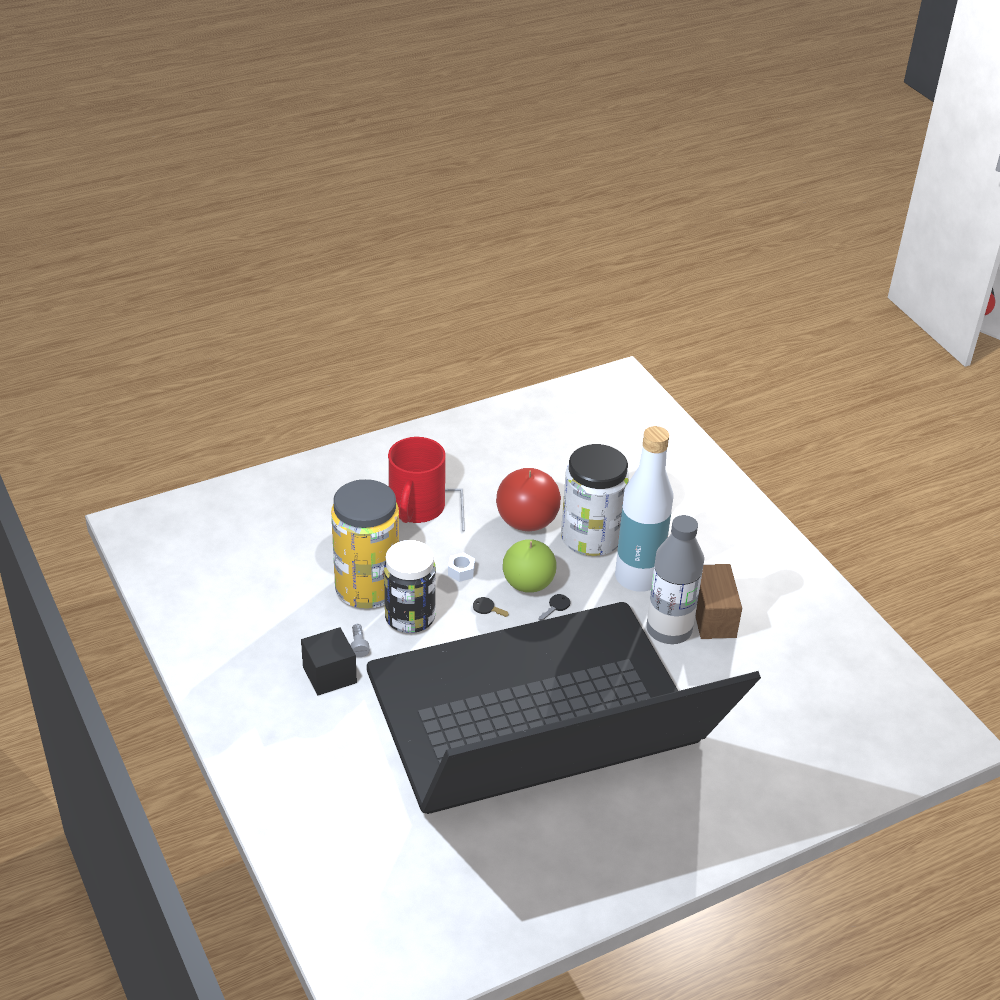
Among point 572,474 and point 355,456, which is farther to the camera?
point 355,456

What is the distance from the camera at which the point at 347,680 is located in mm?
1837

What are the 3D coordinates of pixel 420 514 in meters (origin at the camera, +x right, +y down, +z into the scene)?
(-0.104, 0.019, 2.051)

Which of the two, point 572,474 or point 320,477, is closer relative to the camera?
point 572,474

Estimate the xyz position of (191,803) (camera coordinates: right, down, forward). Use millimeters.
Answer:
(-486, 478, 2479)

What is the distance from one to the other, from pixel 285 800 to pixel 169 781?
85.3 cm

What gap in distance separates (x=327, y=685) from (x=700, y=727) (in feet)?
1.421

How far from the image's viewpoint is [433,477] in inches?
79.47

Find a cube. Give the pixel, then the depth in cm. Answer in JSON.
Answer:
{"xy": [329, 661], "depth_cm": 180.7}

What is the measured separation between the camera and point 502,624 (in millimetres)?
1928

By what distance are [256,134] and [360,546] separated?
2480 millimetres

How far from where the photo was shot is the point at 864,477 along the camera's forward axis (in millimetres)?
3131

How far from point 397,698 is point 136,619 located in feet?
1.143

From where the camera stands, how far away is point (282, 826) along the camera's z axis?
1692 mm

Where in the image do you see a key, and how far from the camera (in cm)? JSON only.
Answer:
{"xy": [487, 607], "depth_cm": 194.5}

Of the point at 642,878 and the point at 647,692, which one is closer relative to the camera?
the point at 642,878

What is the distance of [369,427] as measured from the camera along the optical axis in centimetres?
319.7

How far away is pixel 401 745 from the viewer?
1765mm

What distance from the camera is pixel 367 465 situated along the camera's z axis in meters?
2.144
